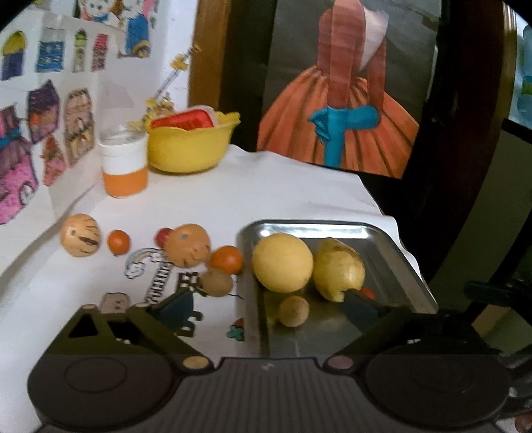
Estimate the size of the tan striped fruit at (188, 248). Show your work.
True size ~ 4.4 cm
Edge pixels: (178, 226), (196, 266)
Size in pixels = sqrt((196 - 178)**2 + (266 - 226)**2) = 44 px
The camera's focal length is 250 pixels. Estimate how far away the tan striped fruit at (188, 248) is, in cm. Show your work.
Depth = focal length * true size / size in pixels = 250 * 4.4 / 44 = 25.0 cm
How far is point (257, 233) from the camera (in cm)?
30.2
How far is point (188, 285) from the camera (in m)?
0.229
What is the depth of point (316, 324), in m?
0.210
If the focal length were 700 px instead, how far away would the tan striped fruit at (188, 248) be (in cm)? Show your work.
Depth = focal length * true size / size in pixels = 700 * 4.4 / 44 = 70.0 cm
